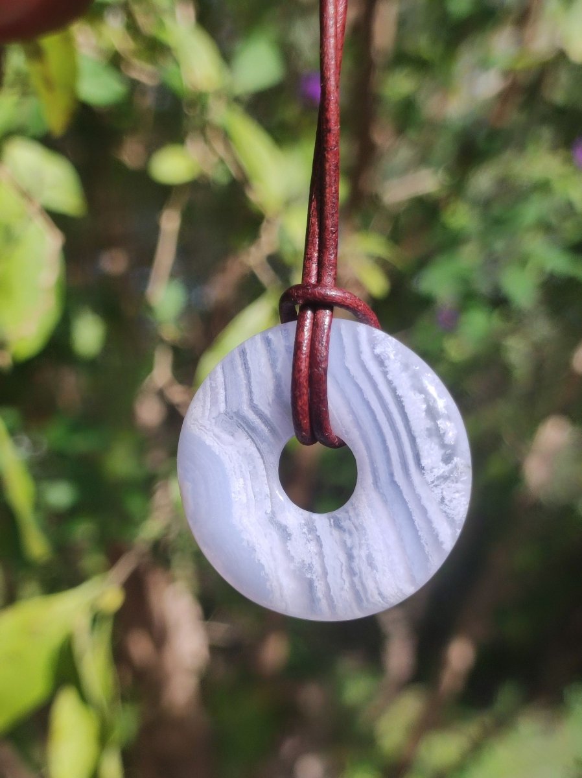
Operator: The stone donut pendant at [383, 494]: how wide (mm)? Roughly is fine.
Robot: 32 mm.
